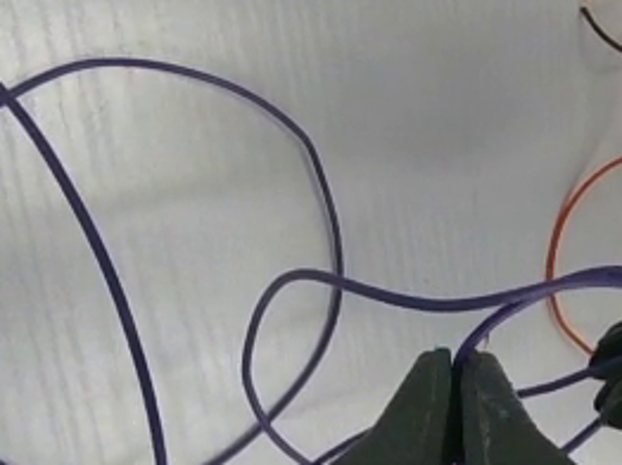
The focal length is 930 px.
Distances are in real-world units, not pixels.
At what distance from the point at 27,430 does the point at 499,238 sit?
0.474 feet

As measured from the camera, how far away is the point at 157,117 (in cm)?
22.8

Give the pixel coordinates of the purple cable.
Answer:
(150, 65)

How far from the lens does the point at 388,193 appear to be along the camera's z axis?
26.3cm

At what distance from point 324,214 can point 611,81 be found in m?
0.12

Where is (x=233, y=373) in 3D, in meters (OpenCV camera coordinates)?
(-0.019, 0.037, 0.247)

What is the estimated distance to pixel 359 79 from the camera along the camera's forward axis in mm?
253

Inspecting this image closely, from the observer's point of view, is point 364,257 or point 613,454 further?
point 613,454

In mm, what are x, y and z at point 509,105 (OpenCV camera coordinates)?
(61, -39, 280)

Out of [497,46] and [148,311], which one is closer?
[148,311]

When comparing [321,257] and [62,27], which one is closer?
[62,27]

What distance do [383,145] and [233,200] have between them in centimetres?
4.7

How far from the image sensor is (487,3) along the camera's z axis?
0.27m

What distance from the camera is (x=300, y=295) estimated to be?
0.25 metres

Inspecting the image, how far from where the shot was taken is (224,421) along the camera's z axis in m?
0.25

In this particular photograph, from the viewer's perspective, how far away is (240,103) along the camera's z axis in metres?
0.24

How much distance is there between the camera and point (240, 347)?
24.7 centimetres

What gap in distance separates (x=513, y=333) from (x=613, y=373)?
0.13 meters
